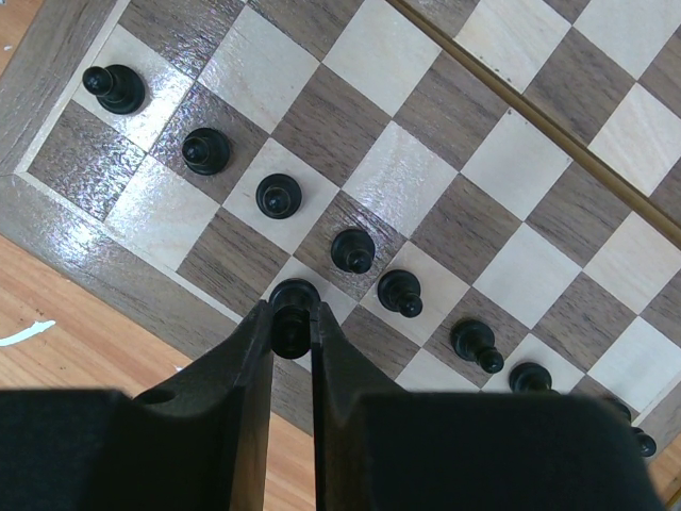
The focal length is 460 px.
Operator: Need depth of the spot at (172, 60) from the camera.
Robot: roughly 148 mm
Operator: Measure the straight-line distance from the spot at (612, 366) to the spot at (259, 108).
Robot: roughly 168 mm
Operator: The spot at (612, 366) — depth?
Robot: roughly 187 mm
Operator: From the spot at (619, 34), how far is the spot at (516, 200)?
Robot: roughly 65 mm
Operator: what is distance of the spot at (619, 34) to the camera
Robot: roughly 161 mm
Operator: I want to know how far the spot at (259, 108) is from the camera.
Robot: roughly 154 mm
